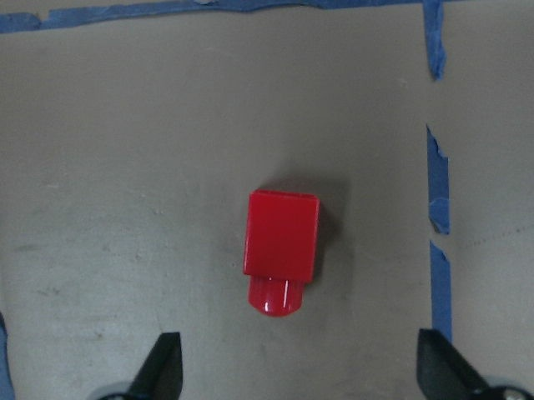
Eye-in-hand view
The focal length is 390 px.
<question>In the image from the wrist camera, what shift lines the gripper up on the red block? Tell me briefly.</question>
<answer>The offset is 0.6 cm to the left and 4.6 cm up.</answer>
<question>From the fingertips, how far forward (along the gripper axis) is the red block? Tell me briefly.</question>
<answer>Approximately 1.5 cm.</answer>
